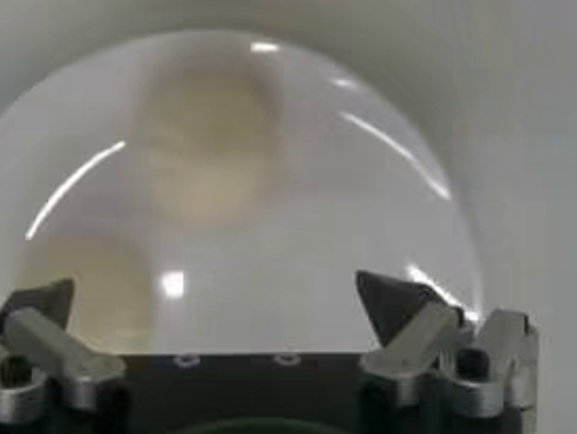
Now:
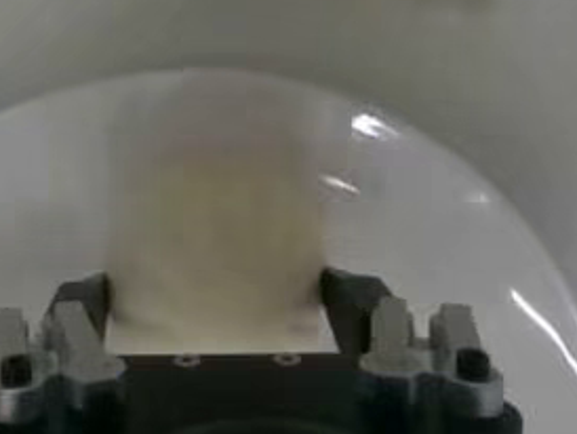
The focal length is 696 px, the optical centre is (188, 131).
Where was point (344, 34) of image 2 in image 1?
[291, 9]
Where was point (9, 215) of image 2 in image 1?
[83, 127]
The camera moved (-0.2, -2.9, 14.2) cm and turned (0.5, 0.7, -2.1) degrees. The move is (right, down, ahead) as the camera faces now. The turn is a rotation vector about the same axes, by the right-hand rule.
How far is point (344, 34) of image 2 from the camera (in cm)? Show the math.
Same point in image 1: (291, 9)
Lens distortion: small
Without the rotation = (291, 9) rotated by (-0.5, -0.7, 2.1) degrees = (286, 19)
Shift in x = 286 − 344 = -58 px
Pixels from centre = 286 − 188 = 98 px
Depth = (focal length × move right − pixels from centre × move ahead) ÷ shift = (696 × (-0.2) − 98 × 14.2) ÷ (-58) = (-139.2 − 1391.6) ÷ (-58) = -1530.8 ÷ (-58) = 26.4 cm
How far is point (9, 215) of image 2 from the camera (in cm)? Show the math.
Same point in image 1: (83, 127)
Lens distortion: small
Without the rotation = (83, 127) rotated by (-0.5, -0.7, 2.1) degrees = (74, 129)
Shift in y = 129 − 215 = -86 px
Pixels from centre = 129 − 131 = -2 px
Depth = (focal length × move down − pixels from centre × move ahead) ÷ shift = (696 × (-2.9) − (-2) × 14.2) ÷ (-86) = (-2018.4 − (-28.4)) ÷ (-86) = -1990 ÷ (-86) = 23.1 cm
